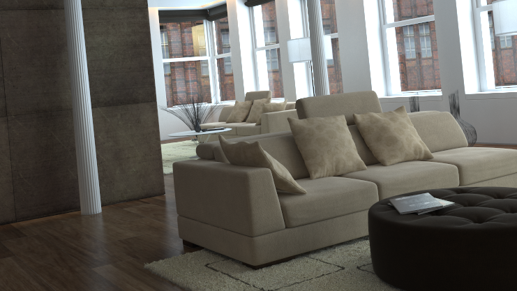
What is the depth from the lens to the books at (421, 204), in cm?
327.4
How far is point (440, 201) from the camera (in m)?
3.258
